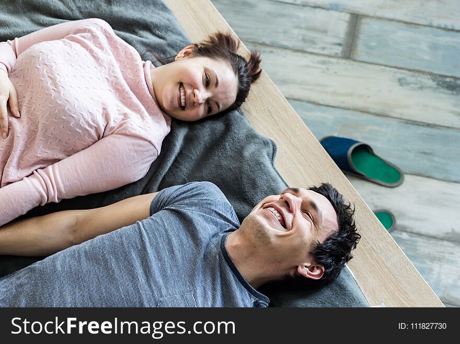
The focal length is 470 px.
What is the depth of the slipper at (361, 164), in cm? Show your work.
Edge pixels: (320, 143), (403, 176)
Actual size parallel to the image plane ≈ 36.3 cm
Size in the image = √((403 - 320)² + (176 - 143)²) = 89 px
Distance = focal length · actual size / size in the image = 470 · 36.3 / 89 = 191.7 cm
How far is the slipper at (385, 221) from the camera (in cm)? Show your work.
Edge pixels: (375, 210), (391, 230)
Actual size parallel to the image plane ≈ 10.2 cm
Size in the image = √((391 - 375)² + (230 - 210)²) = 26 px
Distance = focal length · actual size / size in the image = 470 · 10.2 / 26 = 184.4 cm
